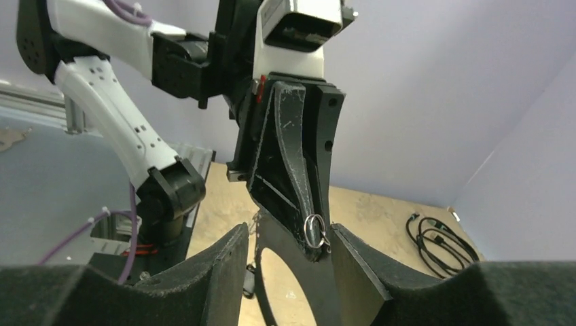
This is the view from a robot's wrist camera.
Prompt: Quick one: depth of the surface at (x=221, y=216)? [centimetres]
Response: Looks like 58.9 centimeters.

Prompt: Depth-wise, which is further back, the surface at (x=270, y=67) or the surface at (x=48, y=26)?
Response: I think the surface at (x=48, y=26).

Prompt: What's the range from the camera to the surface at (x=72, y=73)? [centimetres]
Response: Somewhere near 39.2 centimeters.

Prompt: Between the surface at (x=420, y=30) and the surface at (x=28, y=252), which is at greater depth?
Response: The surface at (x=420, y=30) lies farther out.

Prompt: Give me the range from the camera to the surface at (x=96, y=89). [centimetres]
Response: It's roughly 40.2 centimeters from the lens.

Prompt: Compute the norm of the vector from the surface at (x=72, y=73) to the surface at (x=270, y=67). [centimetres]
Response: roughly 33.7 centimeters

